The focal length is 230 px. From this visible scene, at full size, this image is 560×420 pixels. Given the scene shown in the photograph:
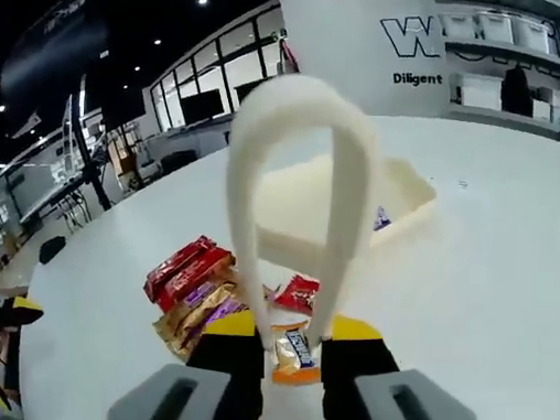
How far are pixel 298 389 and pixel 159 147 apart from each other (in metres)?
4.755

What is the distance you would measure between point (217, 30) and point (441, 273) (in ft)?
17.282

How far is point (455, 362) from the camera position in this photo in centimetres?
8.8

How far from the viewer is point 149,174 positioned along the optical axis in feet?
12.810

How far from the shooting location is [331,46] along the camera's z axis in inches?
96.63

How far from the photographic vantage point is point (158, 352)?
0.142 m

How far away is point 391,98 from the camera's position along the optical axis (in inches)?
98.74

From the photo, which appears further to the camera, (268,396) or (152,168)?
(152,168)

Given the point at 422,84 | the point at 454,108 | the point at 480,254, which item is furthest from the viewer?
the point at 422,84

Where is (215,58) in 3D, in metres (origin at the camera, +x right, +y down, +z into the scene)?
(-1.392, -3.163, 3.994)

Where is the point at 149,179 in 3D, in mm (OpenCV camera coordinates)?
(-2476, -574, 3869)

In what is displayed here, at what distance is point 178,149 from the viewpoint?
267.8 cm

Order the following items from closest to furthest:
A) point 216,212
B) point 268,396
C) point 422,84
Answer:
point 268,396, point 216,212, point 422,84

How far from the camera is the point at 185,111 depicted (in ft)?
8.348

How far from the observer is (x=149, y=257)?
26.8 cm

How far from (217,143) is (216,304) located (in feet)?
7.329

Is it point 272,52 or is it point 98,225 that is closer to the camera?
point 98,225

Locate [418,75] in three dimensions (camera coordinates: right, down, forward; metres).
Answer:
(1.701, -1.677, 2.147)

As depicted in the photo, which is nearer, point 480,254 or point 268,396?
point 268,396

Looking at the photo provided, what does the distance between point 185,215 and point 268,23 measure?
166.80 inches

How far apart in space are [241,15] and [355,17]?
2.284m

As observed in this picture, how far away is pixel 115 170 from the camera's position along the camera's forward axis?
4.039 metres

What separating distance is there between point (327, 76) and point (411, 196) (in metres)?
3.117
